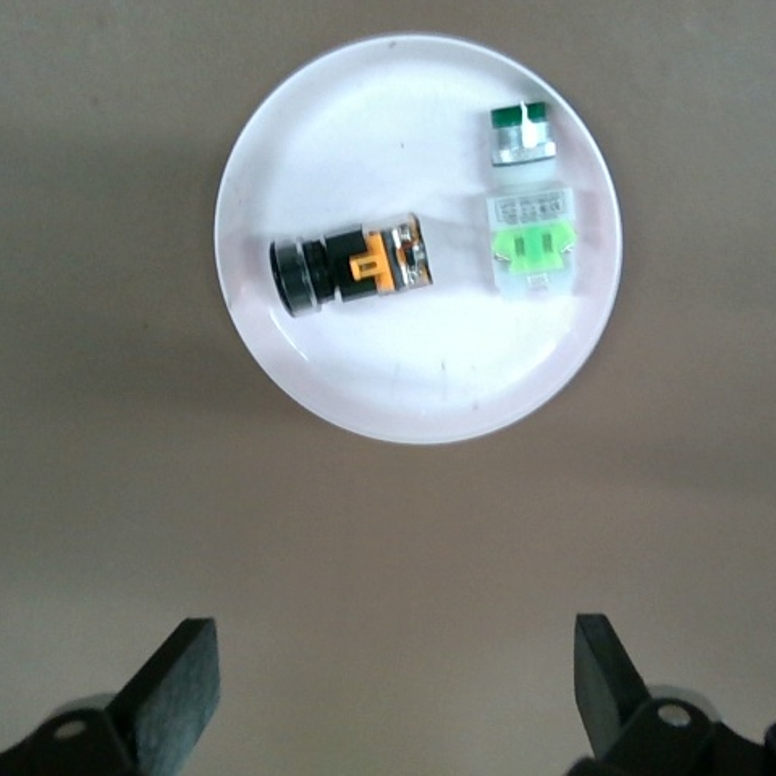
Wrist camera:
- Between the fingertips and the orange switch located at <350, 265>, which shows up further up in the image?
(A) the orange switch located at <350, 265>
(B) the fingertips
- (A) the orange switch located at <350, 265>
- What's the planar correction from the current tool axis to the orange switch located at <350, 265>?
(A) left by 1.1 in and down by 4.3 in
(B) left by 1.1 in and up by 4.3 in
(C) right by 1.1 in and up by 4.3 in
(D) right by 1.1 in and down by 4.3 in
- (B) left by 1.1 in and up by 4.3 in
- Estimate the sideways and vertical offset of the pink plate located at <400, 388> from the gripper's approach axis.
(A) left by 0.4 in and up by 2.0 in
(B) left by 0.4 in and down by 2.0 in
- (A) left by 0.4 in and up by 2.0 in
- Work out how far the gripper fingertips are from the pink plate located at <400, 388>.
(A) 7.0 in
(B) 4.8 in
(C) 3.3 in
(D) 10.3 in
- (A) 7.0 in
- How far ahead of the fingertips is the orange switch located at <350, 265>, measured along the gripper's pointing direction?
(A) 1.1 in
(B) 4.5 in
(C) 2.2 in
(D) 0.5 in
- (B) 4.5 in
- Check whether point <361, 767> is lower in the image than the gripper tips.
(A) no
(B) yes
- (B) yes
